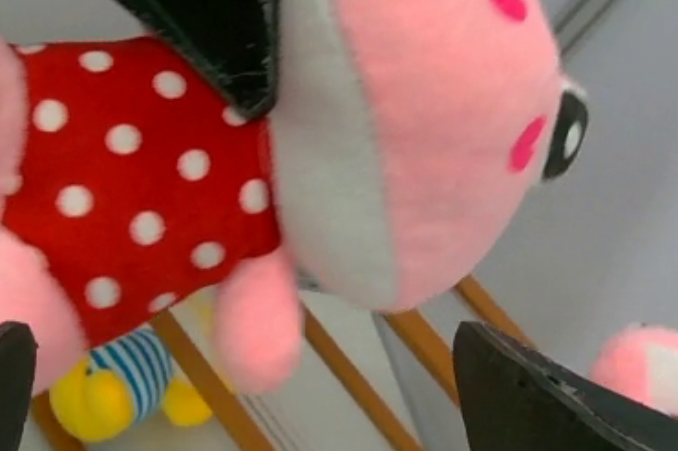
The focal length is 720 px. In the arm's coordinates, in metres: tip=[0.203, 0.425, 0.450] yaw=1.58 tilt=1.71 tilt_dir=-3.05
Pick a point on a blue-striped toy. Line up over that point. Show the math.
Blue-striped toy: at (128, 378)
Going straight down, the gripper lands: below the image
Offset right in the image ≈ 0.088 m
Offset up in the image ≈ 0.245 m
Image right, in the arm's axes = (cos(yaw), sin(yaw)) = (cos(1.58), sin(1.58)) = (-0.009, 1.000)
Image up, in the arm's axes = (-sin(yaw), cos(yaw)) = (-1.000, -0.009)
Move = offset right × image right + offset up × image up = 0.088 × (-0.009, 1.000) + 0.245 × (-1.000, -0.009) = (-0.246, 0.086) m
New position = tip + move = (0.203, 0.425) + (-0.246, 0.086) = (-0.043, 0.511) m
Length of the move = √((-0.246)² + 0.086²) = 0.261 m
Lined up before the move (within 0.02 m)? 0.261 ≥ 0.02, so no
